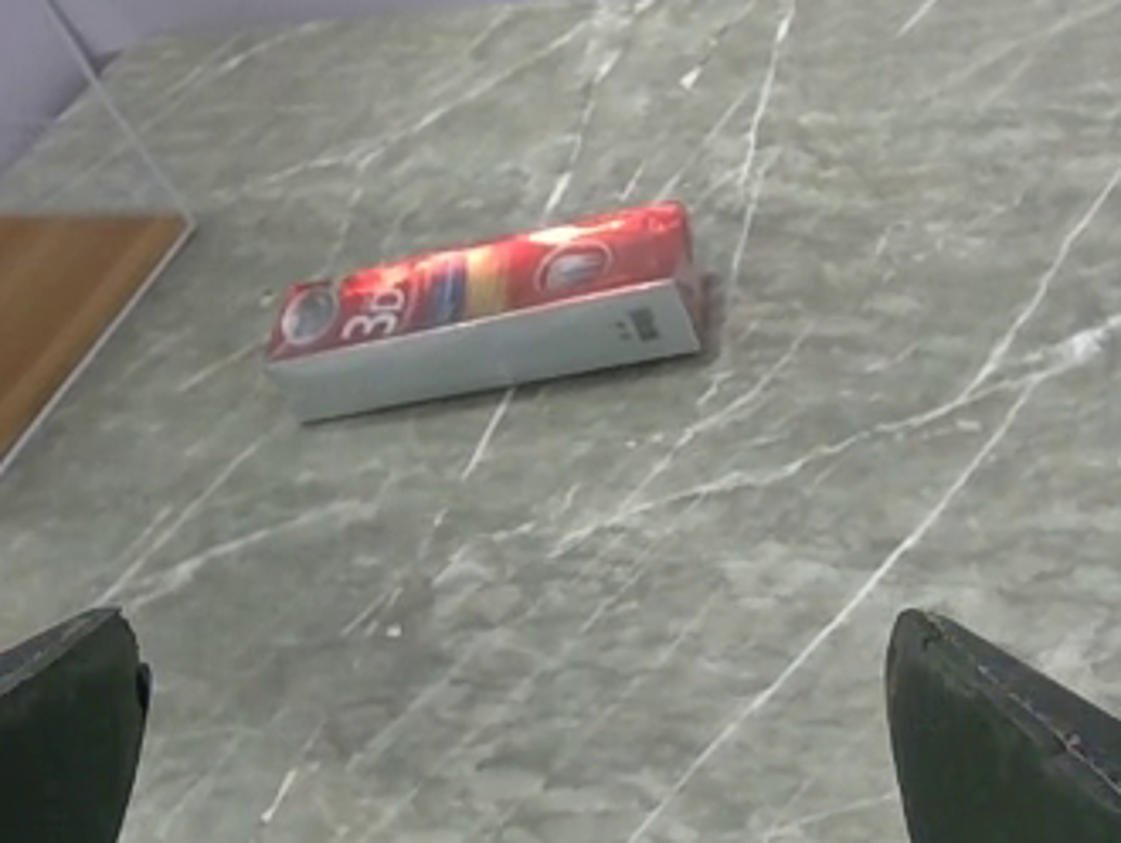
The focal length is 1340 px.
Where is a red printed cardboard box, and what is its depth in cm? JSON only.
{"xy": [585, 297], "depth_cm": 55.2}
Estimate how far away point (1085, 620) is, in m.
0.424
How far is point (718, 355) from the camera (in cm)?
56.2
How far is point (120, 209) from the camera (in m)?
0.833
